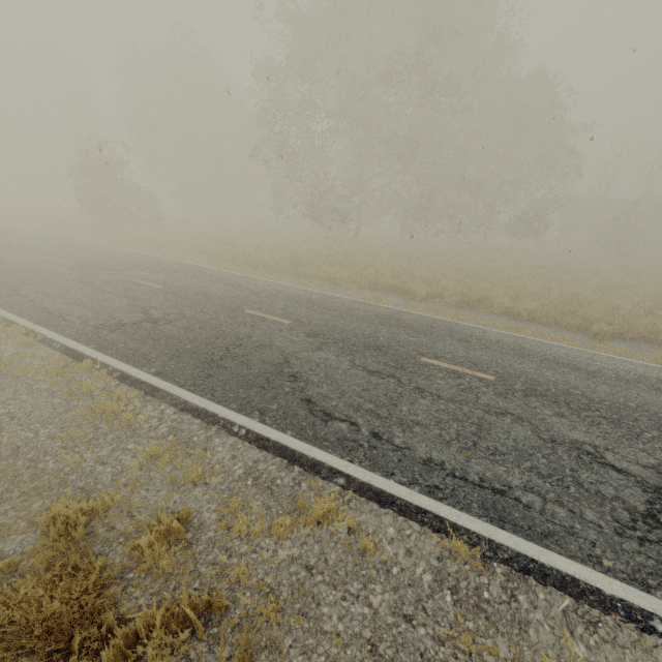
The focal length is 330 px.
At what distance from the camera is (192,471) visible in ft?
14.2

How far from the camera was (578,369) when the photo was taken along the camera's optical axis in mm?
7516

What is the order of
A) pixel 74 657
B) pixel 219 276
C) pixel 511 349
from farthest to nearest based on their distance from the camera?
pixel 219 276
pixel 511 349
pixel 74 657

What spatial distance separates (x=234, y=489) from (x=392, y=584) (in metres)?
2.07

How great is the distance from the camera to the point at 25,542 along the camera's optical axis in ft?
11.0

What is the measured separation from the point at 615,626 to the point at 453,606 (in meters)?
1.45

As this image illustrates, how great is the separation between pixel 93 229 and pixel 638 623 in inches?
1053

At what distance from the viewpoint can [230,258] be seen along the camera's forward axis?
16531mm

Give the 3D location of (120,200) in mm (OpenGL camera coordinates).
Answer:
(-14766, 9179, -23219)

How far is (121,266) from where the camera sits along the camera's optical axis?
12.9m

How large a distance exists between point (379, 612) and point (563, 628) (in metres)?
1.67

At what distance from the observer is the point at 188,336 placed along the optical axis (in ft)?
24.8

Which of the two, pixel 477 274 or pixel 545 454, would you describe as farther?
pixel 477 274

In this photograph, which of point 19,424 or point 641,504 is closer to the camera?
point 641,504

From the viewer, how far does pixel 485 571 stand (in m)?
3.40

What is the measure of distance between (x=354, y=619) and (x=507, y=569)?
1683mm

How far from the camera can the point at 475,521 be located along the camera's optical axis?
3.79 m

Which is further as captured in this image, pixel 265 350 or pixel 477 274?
pixel 477 274

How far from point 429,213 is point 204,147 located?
23.3 metres

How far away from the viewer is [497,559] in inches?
138

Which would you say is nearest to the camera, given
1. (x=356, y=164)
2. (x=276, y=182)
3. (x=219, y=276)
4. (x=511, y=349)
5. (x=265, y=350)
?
(x=265, y=350)

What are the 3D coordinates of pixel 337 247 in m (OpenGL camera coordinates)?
(0.45, 5.61, -22.31)

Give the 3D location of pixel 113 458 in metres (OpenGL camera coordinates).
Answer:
(-2.91, -1.71, -4.43)
